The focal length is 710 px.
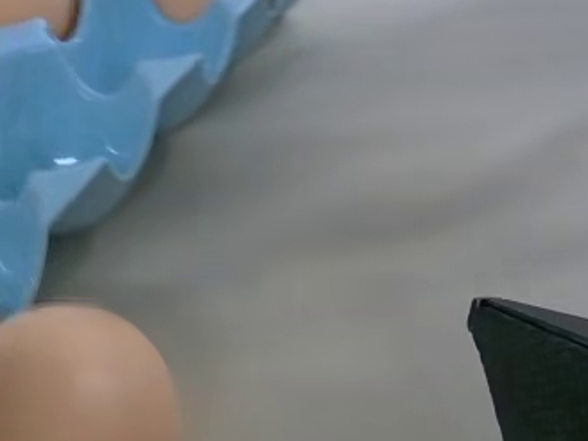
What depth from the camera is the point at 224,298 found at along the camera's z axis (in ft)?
0.567

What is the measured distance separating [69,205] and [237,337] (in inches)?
2.09

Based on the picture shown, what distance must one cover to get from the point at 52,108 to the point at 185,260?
0.056 meters

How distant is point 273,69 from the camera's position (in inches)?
10.36

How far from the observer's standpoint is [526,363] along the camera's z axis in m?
0.092

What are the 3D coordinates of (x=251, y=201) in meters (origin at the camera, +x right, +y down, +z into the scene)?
(-0.013, -0.005, 0.204)

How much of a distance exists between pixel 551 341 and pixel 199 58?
154mm

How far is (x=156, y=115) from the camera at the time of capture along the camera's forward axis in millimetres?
201

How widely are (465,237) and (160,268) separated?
79mm

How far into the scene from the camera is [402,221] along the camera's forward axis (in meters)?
0.195

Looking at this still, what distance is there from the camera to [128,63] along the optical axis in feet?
0.710

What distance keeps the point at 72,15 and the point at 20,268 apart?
91 millimetres

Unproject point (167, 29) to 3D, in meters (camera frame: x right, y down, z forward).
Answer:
(-0.040, -0.060, 0.224)

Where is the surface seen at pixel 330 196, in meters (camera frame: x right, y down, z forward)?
(0.010, -0.007, 0.205)

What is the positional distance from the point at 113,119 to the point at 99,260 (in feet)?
0.131

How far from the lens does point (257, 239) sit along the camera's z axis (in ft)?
0.626

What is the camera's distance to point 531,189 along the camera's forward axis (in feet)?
0.676

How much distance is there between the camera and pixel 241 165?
0.219 metres
